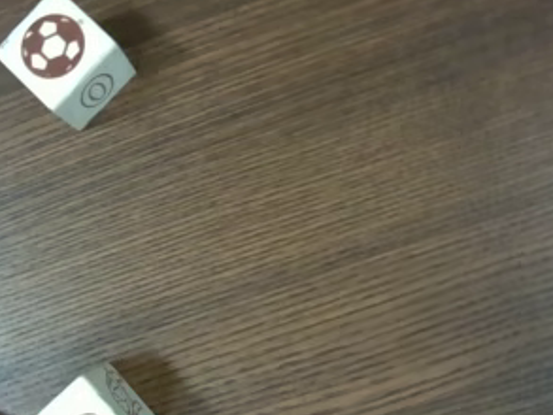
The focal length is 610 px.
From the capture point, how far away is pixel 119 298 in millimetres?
213

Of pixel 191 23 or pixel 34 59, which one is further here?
pixel 191 23

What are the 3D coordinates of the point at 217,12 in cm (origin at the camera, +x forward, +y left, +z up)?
(22.5, 2.2, 7.1)

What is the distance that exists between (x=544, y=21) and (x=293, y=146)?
96 mm

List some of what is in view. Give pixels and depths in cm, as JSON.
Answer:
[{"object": "football cube", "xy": [65, 57], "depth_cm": 19.3}]

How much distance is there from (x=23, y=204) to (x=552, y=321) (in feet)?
0.617

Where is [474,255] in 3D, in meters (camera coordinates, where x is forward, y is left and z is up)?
(0.214, -0.066, -0.016)

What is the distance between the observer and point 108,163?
0.219m

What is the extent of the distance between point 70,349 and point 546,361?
6.39 inches

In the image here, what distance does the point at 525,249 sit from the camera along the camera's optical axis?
21.4 centimetres

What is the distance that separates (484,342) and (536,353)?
17 mm

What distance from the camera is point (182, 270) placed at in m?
0.214

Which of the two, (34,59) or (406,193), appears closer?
(34,59)

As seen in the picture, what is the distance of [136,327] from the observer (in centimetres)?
21.2

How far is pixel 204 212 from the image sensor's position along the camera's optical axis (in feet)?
0.711

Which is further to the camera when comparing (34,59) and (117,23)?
(117,23)

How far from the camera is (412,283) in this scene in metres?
0.213

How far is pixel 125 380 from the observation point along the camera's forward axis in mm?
210
